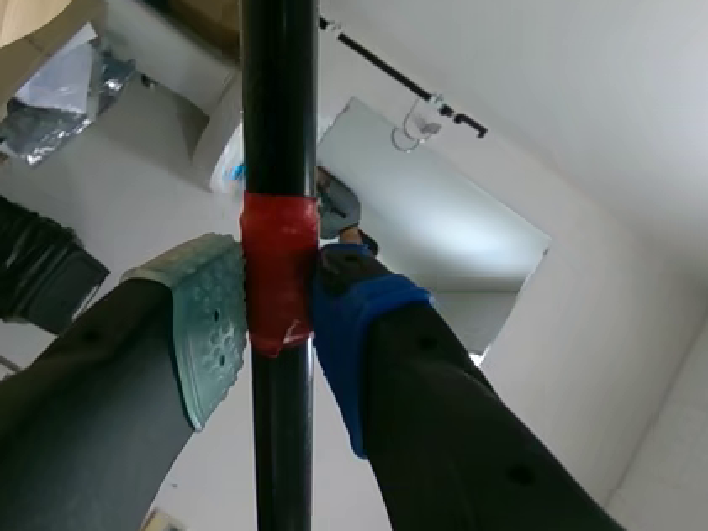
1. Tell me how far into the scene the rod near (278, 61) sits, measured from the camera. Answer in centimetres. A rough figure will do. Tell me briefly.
The distance between the lens and the rod near (278, 61) is 10 cm.
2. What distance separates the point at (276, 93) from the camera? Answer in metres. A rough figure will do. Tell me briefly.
The distance between the lens and the point at (276, 93) is 0.11 m.
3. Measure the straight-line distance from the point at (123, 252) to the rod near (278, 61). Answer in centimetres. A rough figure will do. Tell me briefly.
The distance of the point at (123, 252) from the rod near (278, 61) is about 216 cm.
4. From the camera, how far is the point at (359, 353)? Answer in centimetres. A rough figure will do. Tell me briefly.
The range from the camera to the point at (359, 353) is 10 cm.
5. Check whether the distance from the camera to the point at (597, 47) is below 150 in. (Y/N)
Y
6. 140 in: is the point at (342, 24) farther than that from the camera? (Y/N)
N
